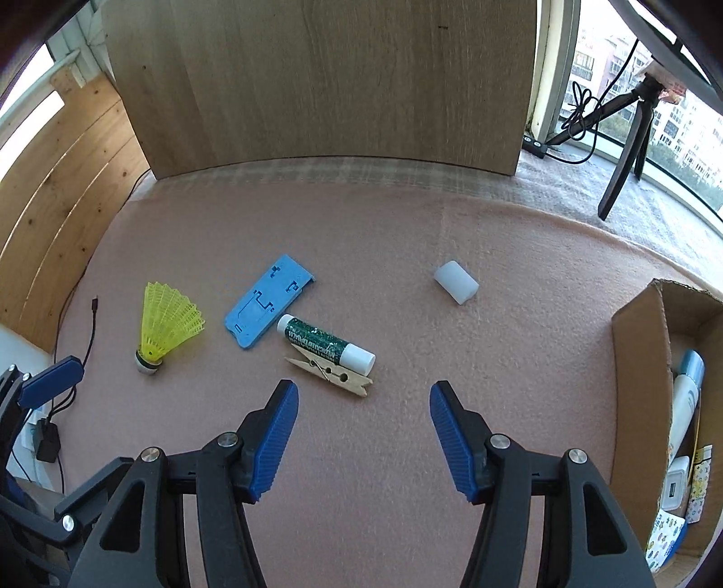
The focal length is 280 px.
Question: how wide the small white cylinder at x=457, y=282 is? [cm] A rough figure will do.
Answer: 2 centimetres.

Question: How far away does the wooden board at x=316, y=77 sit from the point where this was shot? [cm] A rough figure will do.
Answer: 20 centimetres.

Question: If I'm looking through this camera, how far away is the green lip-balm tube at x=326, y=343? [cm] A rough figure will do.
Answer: 18 centimetres.

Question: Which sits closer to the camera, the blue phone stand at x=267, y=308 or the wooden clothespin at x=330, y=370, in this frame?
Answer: The wooden clothespin.

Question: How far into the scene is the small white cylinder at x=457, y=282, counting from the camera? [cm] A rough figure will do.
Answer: 19 centimetres.

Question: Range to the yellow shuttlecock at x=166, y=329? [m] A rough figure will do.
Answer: 0.19 metres.

